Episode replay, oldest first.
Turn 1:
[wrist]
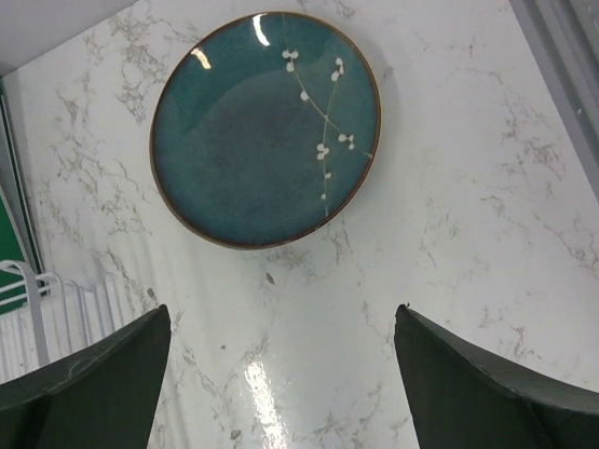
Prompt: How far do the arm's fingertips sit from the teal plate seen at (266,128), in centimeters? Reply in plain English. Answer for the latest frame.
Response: Approximately 28.3 centimeters.

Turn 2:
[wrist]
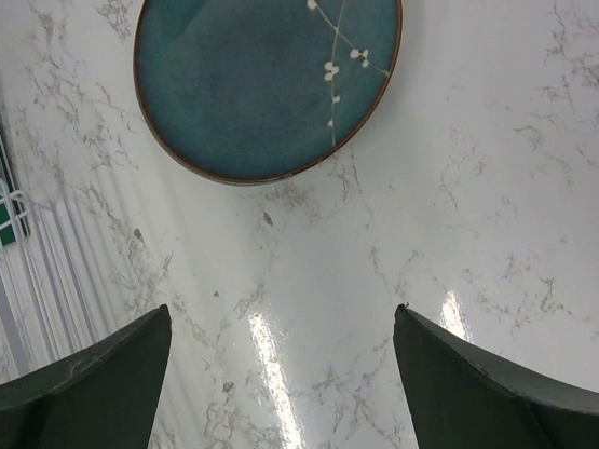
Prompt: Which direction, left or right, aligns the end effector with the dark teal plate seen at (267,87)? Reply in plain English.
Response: Left!

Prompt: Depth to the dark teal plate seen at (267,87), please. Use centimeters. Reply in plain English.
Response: Its depth is about 33.4 centimeters.

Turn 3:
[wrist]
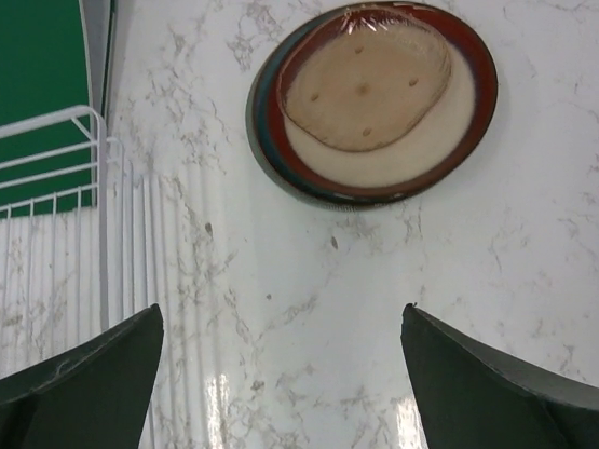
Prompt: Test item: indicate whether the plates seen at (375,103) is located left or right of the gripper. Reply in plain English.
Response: I'm going with right.

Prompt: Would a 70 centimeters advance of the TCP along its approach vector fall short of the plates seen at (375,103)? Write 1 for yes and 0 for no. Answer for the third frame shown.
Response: 0

